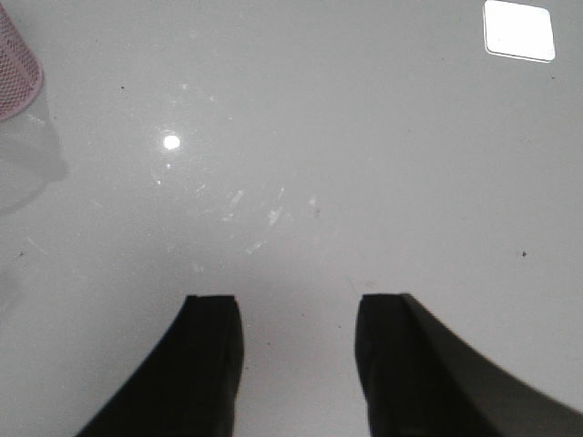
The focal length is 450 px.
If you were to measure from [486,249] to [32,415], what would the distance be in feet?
1.011

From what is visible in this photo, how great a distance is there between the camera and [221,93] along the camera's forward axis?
1.183 feet

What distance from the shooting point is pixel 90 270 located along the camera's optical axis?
29.6cm

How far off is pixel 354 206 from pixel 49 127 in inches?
9.21

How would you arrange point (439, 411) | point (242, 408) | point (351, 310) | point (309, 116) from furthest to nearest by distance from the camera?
1. point (309, 116)
2. point (351, 310)
3. point (242, 408)
4. point (439, 411)

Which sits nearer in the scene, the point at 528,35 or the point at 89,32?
the point at 89,32

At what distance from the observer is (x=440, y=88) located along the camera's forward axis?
0.378 meters

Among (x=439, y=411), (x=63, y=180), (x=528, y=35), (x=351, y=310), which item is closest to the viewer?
(x=439, y=411)

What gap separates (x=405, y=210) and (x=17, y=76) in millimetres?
296

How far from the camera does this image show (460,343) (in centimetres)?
8.7

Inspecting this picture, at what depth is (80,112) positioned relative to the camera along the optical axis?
1.127 ft

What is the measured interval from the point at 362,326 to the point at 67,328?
0.781ft

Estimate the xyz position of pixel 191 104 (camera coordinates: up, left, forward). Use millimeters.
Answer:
(82, 76, 354)

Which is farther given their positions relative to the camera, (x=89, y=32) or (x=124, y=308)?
(x=89, y=32)

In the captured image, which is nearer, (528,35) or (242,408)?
(242,408)

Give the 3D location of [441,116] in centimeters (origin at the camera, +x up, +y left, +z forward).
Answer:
(7.4, -12.4, 36.7)

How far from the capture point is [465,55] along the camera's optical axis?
0.396 meters

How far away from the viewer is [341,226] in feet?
1.052

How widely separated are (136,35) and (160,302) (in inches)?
8.95

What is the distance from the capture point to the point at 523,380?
287 mm

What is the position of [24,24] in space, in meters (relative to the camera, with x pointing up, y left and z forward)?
(0.152, 0.219, 0.374)

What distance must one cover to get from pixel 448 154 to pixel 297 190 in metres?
0.124

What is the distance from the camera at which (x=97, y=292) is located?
0.952ft
